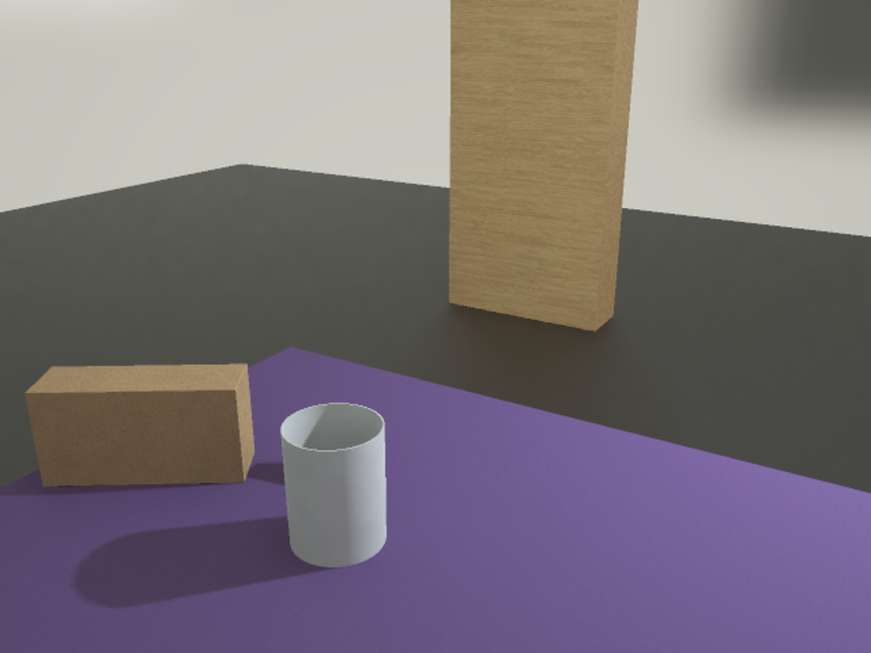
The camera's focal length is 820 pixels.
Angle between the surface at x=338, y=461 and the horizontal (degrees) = 90
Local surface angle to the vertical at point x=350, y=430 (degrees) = 0
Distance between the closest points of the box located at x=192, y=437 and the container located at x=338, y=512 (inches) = 3.6
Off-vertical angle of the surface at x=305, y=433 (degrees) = 0
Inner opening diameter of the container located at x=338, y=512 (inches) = 3.2
